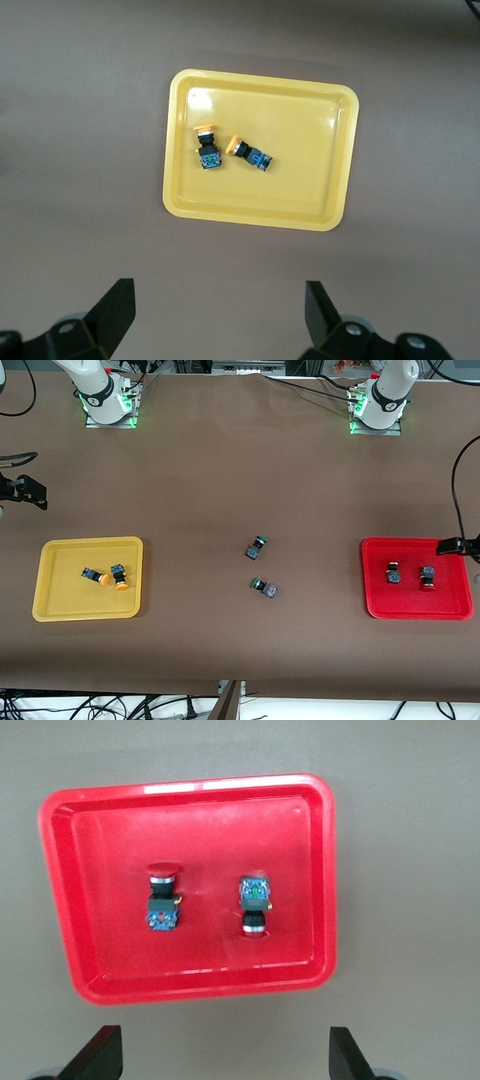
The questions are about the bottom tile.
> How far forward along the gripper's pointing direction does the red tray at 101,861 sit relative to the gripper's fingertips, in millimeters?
272 mm
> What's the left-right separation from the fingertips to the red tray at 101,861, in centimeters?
Left 17.0 cm
